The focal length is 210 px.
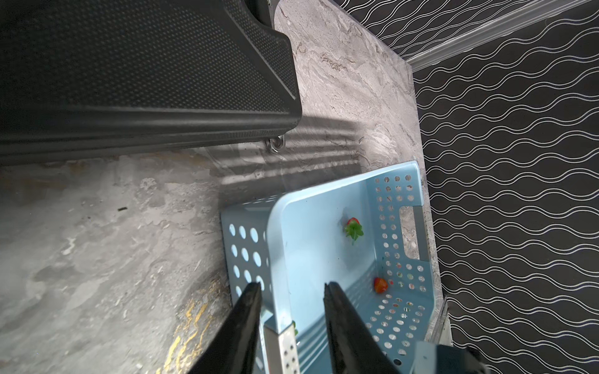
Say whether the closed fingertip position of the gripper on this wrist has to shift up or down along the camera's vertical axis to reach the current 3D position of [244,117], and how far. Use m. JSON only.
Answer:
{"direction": "up", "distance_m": 0.086}

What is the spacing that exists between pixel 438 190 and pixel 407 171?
48.8 centimetres

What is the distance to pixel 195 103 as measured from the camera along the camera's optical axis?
0.107m

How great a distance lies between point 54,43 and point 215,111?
0.059 meters

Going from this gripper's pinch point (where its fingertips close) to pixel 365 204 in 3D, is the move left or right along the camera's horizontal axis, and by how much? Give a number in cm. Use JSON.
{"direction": "right", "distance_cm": 11.5}

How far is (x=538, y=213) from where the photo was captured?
1.802 feet

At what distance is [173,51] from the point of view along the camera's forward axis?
102 millimetres

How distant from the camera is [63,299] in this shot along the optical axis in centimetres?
11.2

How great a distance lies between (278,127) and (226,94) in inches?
1.79

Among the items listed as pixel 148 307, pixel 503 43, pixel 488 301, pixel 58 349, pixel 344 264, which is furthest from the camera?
pixel 488 301

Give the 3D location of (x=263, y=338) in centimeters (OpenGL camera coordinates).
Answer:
(-2.2, -9.8, -13.9)

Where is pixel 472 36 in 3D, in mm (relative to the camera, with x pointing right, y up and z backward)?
(504, 384, -596)

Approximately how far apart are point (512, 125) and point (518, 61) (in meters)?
0.155

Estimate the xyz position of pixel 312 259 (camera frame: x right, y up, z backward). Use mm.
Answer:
(19, -87, -246)

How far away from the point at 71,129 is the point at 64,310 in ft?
0.323

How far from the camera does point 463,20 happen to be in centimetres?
53.2

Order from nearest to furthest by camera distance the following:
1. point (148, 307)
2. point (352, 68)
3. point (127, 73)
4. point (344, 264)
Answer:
point (127, 73), point (148, 307), point (344, 264), point (352, 68)

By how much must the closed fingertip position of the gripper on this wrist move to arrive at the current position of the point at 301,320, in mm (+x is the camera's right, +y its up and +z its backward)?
(6, -93, -132)

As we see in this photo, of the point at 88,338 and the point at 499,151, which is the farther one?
the point at 499,151

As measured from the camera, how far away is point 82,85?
0.078 m

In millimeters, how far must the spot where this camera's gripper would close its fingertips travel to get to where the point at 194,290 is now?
103

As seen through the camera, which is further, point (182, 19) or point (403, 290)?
point (403, 290)

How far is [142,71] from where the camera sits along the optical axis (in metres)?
0.092

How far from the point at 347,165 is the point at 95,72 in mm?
302

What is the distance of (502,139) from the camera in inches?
23.17

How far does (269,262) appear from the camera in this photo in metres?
0.133

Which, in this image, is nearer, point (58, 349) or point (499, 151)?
point (58, 349)
